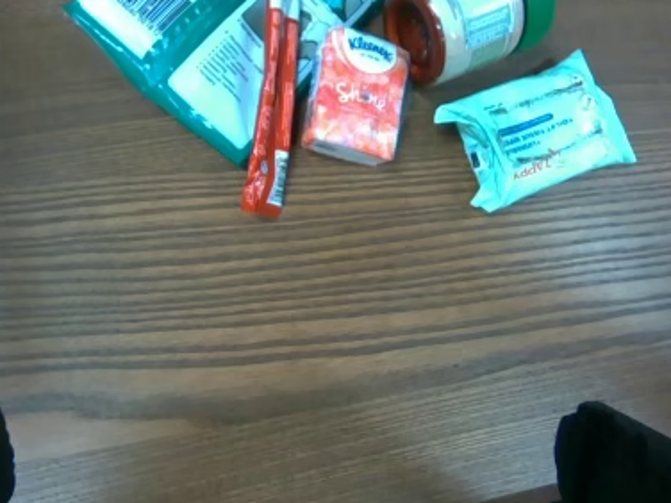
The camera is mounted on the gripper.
How far would I have to move to get from the spot at (632, 500) to the spot at (423, 20) in a straight line, in inches? Roughly is fine. Use a full sentence. Answer: The 3D distance between the spot at (632, 500) and the spot at (423, 20) comes to 12 in.
Please tell me whether the spot at (320, 477) or the spot at (546, 248) is farther from the camera. Use a full sentence. Answer: Between the spot at (320, 477) and the spot at (546, 248), the greater distance from the camera belongs to the spot at (546, 248).
the depth at the spot at (652, 279), in inches? Roughly is fine. Use a full sentence. Answer: The camera is separated from the spot at (652, 279) by 16 in.
How distant is the spot at (320, 477) from the spot at (652, 279), in inches? Roughly is fine. Use a full sentence. Answer: Taking depth into account, the spot at (652, 279) and the spot at (320, 477) are 10 in apart.
